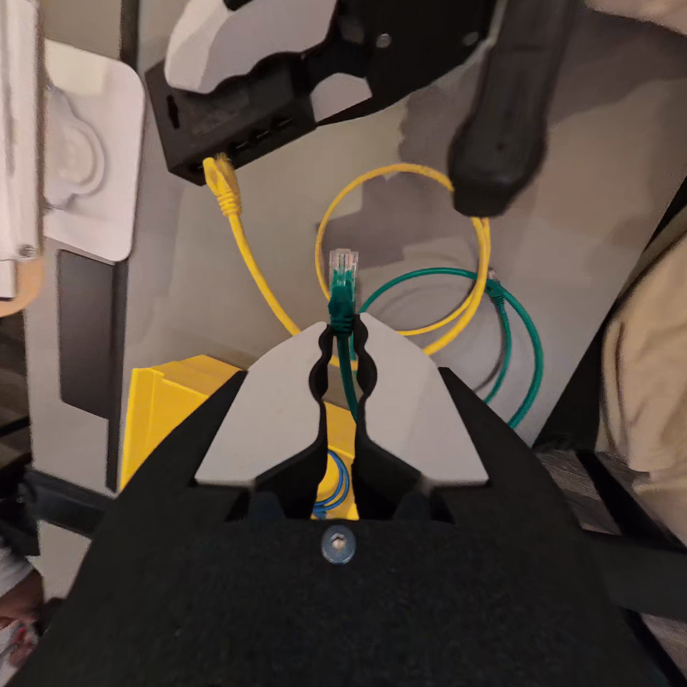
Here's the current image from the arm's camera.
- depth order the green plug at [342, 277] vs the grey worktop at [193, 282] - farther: the grey worktop
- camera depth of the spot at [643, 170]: 26.7 cm
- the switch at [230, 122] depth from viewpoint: 14.2 cm
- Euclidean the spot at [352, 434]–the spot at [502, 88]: 30.2 cm
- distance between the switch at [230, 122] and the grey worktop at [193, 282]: 28.5 cm
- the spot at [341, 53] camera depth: 14.2 cm
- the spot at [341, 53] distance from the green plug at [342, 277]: 11.1 cm
